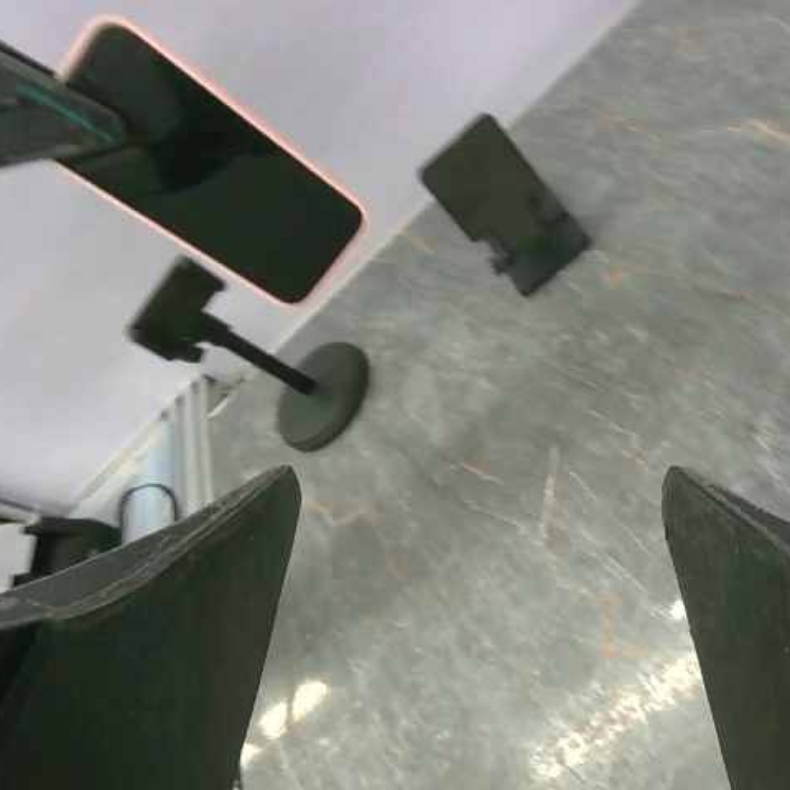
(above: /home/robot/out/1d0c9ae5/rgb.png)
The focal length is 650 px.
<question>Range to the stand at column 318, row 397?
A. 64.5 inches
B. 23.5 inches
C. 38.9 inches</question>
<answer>B</answer>
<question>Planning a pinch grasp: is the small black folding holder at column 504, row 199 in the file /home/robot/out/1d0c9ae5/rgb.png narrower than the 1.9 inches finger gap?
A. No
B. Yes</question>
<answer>A</answer>
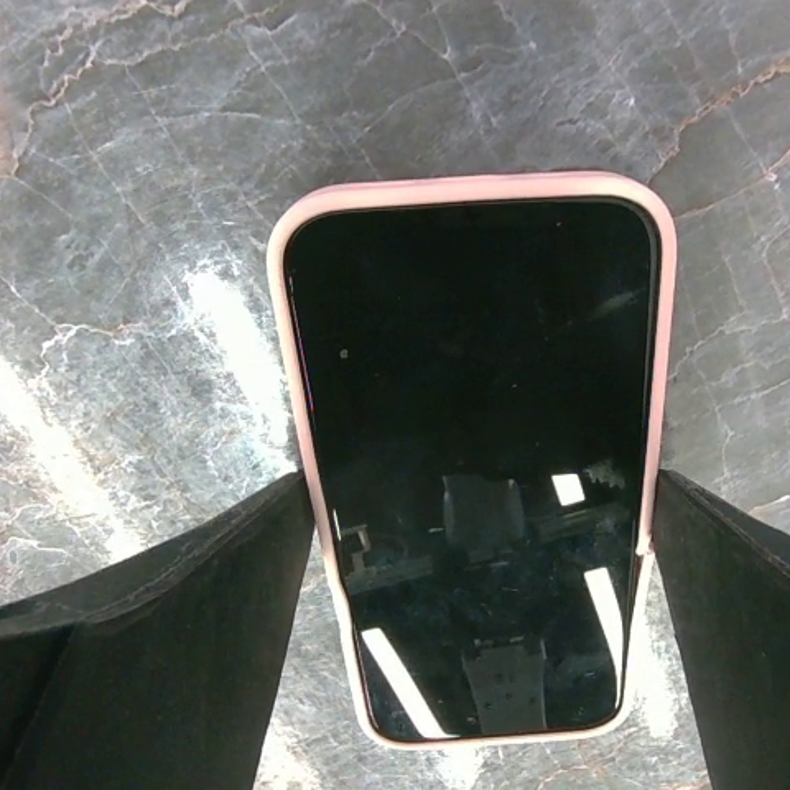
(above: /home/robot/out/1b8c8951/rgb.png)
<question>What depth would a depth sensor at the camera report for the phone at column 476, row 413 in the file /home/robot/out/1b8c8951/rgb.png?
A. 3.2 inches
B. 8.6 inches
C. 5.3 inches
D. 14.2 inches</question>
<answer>C</answer>
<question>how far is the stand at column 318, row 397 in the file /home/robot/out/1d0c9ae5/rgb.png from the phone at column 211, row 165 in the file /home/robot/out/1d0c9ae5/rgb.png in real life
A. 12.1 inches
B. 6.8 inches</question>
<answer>A</answer>
